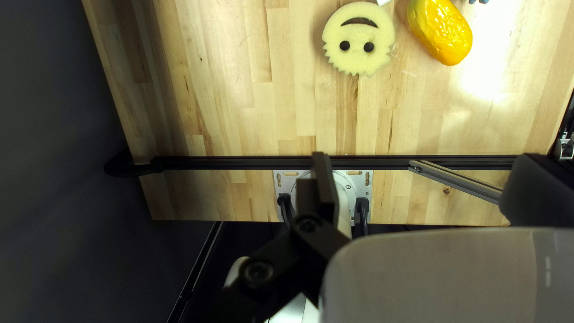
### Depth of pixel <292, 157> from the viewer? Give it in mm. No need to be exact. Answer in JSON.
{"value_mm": 600}

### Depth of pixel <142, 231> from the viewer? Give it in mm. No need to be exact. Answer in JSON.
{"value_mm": 712}

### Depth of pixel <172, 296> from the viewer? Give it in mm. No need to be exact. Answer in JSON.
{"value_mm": 838}

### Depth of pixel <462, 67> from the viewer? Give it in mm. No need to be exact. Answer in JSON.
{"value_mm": 495}

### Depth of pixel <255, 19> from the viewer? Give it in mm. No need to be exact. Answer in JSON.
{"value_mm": 498}

